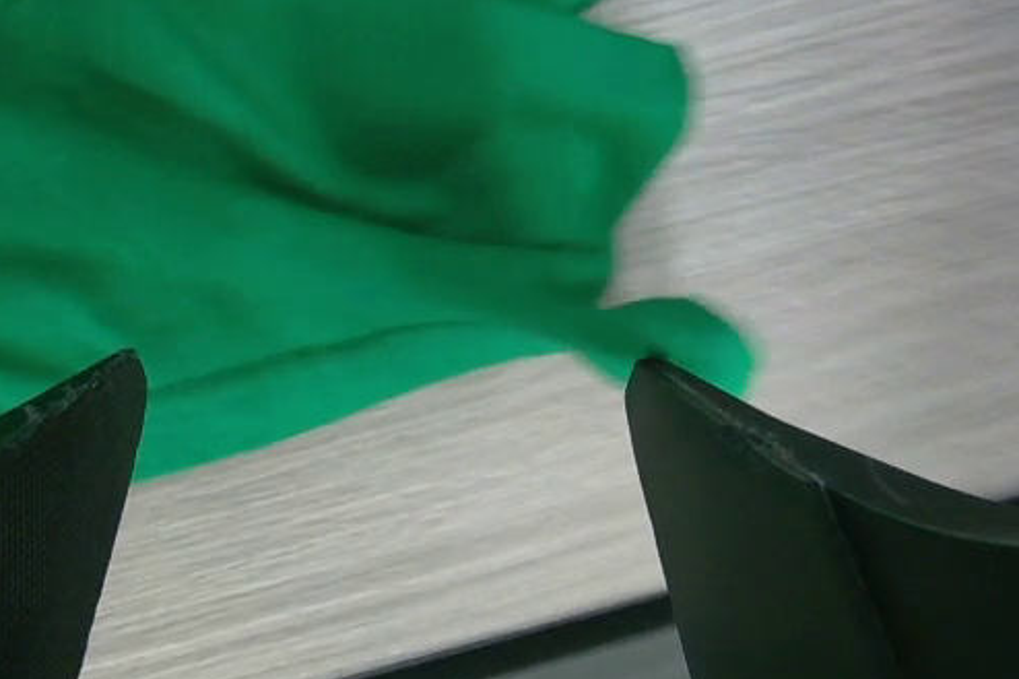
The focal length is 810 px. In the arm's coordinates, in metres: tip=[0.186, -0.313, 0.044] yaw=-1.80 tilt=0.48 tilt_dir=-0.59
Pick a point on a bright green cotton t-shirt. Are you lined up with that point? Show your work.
Bright green cotton t-shirt: at (217, 79)
Going straight down, the gripper lands at: (374, 328)
Offset right in the image: about -0.027 m
Offset up in the image: about 0.053 m
Image right, in the arm's axes = (cos(yaw), sin(yaw)) = (cos(-1.80), sin(-1.80)) = (-0.227, -0.974)
Image up, in the arm's axes = (-sin(yaw), cos(yaw)) = (0.974, -0.227)
Move = offset right * image right + offset up * image up = -0.027 * (-0.227, -0.974) + 0.053 * (0.974, -0.227) = (0.058, 0.014) m
New position = tip + move = (0.186, -0.313) + (0.058, 0.014) = (0.244, -0.299) m
Distance to move = sqrt(0.058^2 + 0.014^2) = 0.060 m
Lined up (within 0.02 m)? 0.060 >= 0.02, so no
